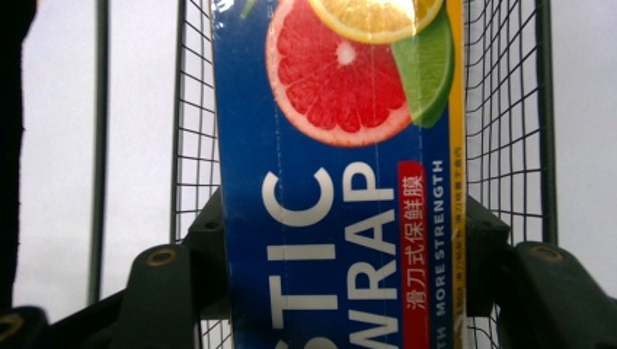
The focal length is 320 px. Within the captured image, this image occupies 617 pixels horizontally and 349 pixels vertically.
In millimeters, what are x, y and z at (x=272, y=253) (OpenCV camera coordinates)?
(-7, 16, 63)

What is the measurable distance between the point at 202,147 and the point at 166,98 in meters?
0.052

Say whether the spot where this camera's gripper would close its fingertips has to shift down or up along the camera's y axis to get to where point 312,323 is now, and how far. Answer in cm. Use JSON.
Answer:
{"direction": "down", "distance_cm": 2.3}

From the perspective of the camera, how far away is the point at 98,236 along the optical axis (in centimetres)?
25.6

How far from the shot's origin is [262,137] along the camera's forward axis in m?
0.060

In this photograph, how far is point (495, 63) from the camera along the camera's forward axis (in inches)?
6.90

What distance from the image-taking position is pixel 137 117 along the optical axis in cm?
25.0

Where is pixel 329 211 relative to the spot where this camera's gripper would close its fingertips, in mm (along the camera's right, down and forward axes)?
(-5, 1, -52)

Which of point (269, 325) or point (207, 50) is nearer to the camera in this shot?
point (269, 325)

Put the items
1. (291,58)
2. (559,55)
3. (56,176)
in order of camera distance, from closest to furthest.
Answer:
(291,58) → (559,55) → (56,176)

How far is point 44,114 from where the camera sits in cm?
28.0

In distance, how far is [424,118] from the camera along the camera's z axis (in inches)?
2.31

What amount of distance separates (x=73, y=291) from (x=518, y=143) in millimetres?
342

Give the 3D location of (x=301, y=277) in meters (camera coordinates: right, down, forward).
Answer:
(-0.001, 0.020, 0.062)

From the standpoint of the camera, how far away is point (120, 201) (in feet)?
0.823

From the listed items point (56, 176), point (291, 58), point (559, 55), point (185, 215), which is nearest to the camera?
point (291, 58)

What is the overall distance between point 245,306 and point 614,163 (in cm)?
19.3

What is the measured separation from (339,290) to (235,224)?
0.080 feet

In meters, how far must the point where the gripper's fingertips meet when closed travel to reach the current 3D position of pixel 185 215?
0.159

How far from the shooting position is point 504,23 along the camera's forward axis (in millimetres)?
175

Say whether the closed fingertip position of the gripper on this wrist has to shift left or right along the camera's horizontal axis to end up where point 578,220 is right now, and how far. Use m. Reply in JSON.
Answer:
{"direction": "right", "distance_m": 0.130}

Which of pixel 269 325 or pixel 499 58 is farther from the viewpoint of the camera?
pixel 499 58

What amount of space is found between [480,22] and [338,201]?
0.175 meters

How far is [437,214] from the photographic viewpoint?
6.0 cm

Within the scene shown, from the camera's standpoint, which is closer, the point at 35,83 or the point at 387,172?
the point at 387,172

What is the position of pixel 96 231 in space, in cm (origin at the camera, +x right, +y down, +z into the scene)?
(-17.2, 4.7, 25.6)
